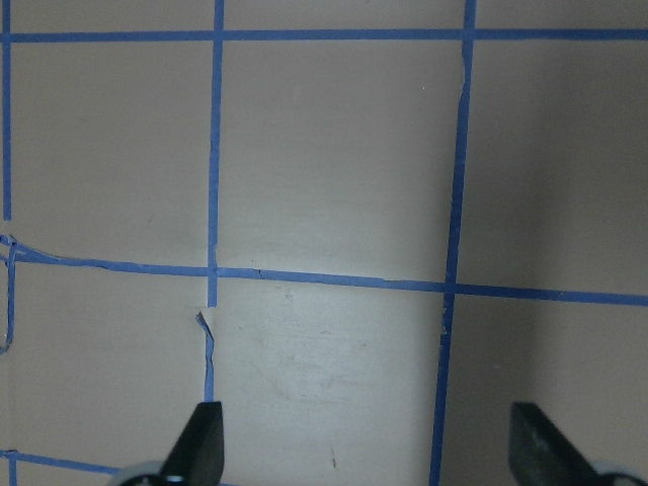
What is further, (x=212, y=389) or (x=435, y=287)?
(x=212, y=389)

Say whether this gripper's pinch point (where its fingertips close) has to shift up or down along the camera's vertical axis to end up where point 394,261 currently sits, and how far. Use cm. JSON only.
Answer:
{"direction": "up", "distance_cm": 4.1}

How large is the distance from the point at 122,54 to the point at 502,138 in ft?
1.28

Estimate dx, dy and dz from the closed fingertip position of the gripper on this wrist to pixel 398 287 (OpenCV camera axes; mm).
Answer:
(58, -16, 304)

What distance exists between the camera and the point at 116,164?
0.49m

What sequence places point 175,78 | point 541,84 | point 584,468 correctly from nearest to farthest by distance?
point 584,468, point 541,84, point 175,78

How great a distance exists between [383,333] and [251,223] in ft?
0.57

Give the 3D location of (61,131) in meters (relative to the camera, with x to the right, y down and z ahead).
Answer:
(-0.284, -0.122, 0.501)

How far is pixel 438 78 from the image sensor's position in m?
0.44

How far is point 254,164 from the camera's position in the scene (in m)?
0.47

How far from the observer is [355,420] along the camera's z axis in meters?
0.48

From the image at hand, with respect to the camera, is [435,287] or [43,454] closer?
[435,287]

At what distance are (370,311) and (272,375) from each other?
0.407ft

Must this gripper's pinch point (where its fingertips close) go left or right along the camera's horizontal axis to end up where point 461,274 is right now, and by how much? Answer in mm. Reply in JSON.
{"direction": "right", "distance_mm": 117}

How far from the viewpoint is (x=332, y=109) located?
456 millimetres

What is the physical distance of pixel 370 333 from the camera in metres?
0.47

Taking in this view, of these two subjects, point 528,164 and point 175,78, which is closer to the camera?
point 528,164

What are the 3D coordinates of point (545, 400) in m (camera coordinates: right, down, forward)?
(0.211, 0.150, 0.454)

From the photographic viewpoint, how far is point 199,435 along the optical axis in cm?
12.4

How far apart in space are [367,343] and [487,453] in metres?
0.16

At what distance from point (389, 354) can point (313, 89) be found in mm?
273

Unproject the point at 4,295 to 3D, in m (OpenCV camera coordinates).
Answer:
(-0.365, 0.057, 0.530)

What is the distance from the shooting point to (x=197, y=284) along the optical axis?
0.49 metres

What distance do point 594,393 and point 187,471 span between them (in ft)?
1.48

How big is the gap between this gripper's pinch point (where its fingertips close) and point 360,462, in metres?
0.37

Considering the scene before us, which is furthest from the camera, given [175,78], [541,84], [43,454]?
[43,454]

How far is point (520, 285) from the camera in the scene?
1.464 ft
